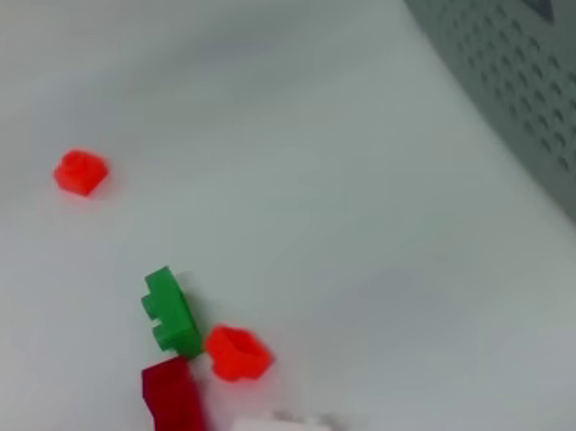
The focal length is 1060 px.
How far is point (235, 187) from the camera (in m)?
0.414
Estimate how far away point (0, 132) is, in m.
0.480
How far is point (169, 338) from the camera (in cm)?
35.5
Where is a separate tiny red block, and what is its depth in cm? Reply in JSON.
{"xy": [238, 354], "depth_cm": 34.2}
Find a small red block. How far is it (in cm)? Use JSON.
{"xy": [83, 169], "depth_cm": 42.9}
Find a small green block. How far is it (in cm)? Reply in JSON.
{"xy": [164, 301], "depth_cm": 36.5}
